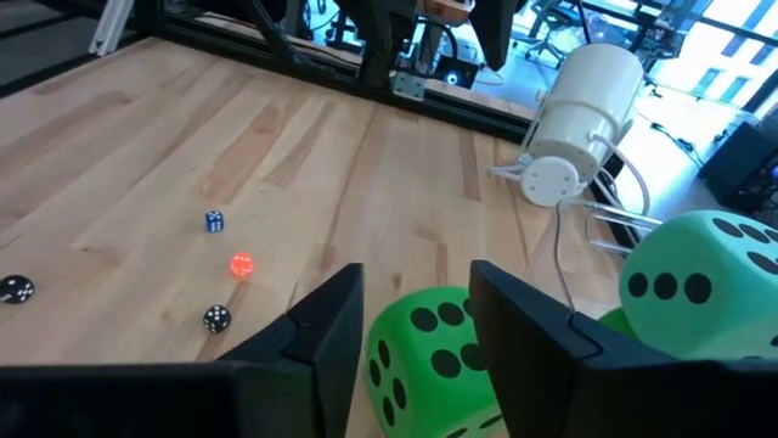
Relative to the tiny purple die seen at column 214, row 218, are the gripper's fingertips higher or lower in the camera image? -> lower
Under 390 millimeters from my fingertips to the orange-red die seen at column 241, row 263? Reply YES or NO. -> YES
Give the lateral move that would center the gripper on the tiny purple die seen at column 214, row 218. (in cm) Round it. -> 16 centimeters left
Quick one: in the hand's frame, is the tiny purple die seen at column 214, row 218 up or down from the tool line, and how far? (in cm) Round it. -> 7 centimeters down
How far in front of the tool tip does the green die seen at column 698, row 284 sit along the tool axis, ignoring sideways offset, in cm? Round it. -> about 10 centimeters
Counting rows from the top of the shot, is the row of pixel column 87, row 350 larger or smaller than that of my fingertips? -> larger
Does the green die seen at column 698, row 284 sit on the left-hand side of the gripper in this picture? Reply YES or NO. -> NO
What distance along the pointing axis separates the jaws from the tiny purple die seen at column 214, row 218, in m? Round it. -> about 0.23 meters
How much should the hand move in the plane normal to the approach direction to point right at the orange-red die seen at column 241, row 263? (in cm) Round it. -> 13 centimeters left and 9 centimeters down
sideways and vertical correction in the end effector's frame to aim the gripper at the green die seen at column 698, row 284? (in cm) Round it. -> 16 centimeters right and 6 centimeters down
